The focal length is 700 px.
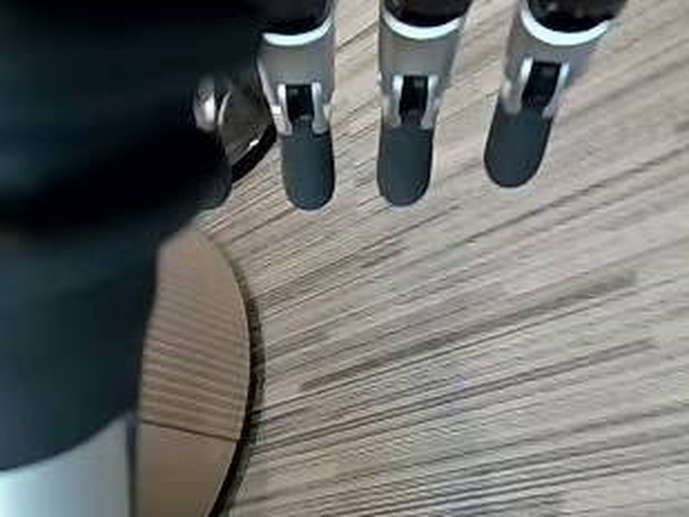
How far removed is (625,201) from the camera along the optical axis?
0.707 m

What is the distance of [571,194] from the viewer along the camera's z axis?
74.1cm

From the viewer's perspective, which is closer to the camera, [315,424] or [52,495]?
[52,495]

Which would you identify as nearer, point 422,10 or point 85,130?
point 85,130

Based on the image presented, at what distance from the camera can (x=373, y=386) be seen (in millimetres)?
796

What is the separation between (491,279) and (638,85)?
0.228 m

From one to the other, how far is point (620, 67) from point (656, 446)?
1.226ft

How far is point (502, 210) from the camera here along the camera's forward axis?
0.780 m

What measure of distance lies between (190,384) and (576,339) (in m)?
0.442

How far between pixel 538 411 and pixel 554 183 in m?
0.234

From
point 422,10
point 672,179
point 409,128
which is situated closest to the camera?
point 422,10

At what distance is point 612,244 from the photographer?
69.9 cm

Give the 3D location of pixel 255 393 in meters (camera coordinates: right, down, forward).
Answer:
(-0.116, 0.175, 0.895)

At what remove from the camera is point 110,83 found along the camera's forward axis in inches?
1.87

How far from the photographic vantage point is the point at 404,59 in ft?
0.516

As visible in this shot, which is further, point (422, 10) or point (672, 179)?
point (672, 179)

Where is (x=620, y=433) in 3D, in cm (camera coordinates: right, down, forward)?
(24.1, 15.5, 63.6)

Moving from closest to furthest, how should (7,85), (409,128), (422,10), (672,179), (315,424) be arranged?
1. (7,85)
2. (422,10)
3. (409,128)
4. (672,179)
5. (315,424)

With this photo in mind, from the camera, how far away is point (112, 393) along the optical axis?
0.059 metres

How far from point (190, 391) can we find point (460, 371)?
1.074ft

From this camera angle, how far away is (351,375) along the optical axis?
2.684 ft

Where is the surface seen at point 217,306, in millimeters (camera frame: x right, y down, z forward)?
(-172, 64, 938)
